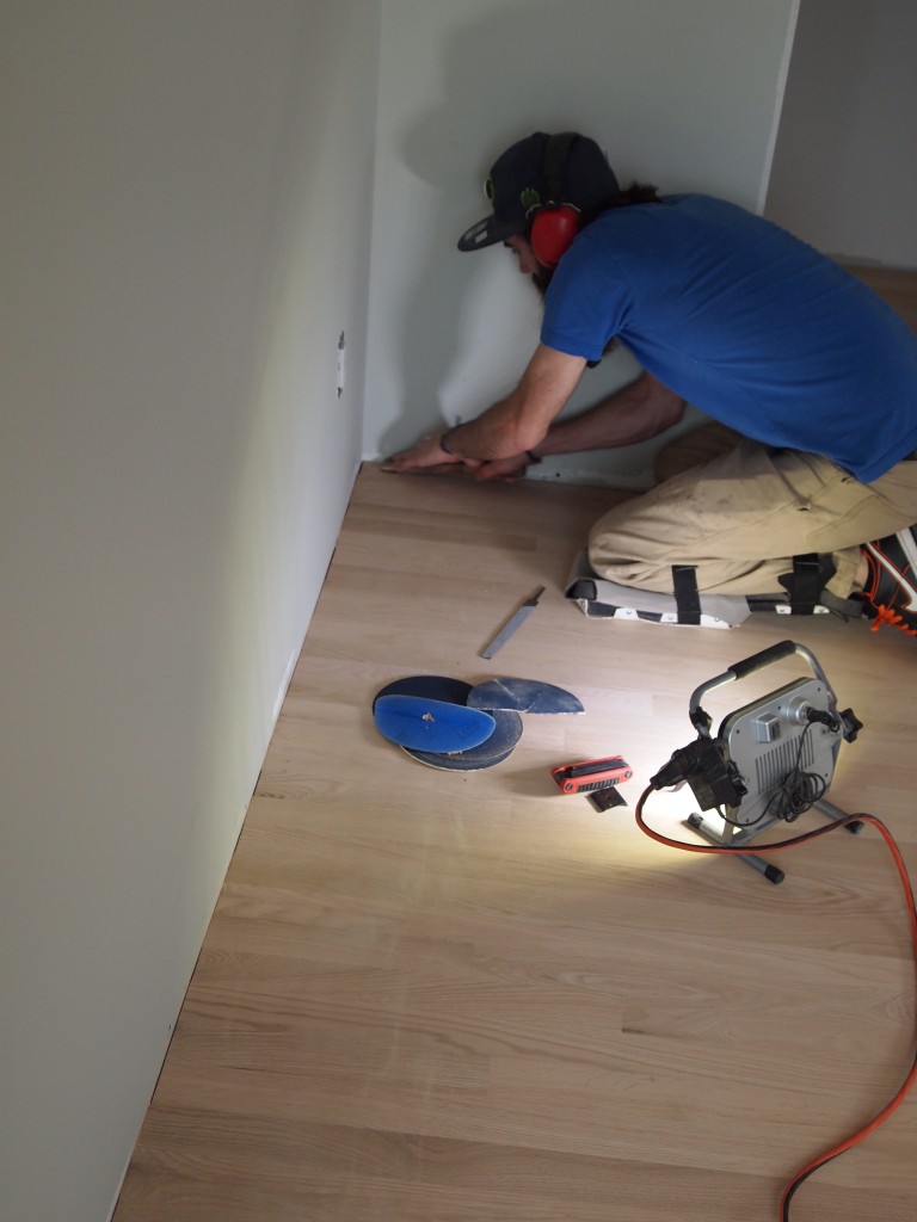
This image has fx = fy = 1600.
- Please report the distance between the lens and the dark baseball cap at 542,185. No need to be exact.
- 246cm from the camera.
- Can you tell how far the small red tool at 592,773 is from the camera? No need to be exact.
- Looks like 225cm.
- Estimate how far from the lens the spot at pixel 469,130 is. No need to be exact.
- Close to 264cm.
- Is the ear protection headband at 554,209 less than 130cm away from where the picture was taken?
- no
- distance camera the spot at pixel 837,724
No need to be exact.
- 216cm.
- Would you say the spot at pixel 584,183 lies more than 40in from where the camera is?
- yes
